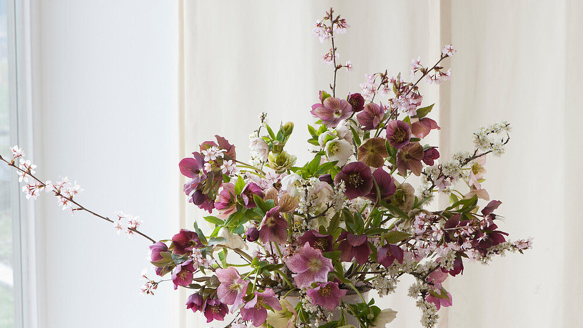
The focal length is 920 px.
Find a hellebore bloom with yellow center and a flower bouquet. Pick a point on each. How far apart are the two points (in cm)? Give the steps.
Hellebore bloom with yellow center: pixel (309, 266), depth: about 123.9 cm
Flower bouquet: pixel (320, 231), depth: about 129.9 cm
Difference in the image plane: about 4.9 cm
Depth difference = 129.9 - 123.9 = 6.0 cm
Total distance = sqrt(difference in the image plane^2 + depth difference^2) = sqrt(4.9^2 + 6.0^2) = 7.7 cm
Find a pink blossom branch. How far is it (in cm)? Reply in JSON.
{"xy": [69, 199], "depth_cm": 130.2}
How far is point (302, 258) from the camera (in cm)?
123.6
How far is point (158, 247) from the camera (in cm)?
128.8
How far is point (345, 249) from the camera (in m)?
1.279
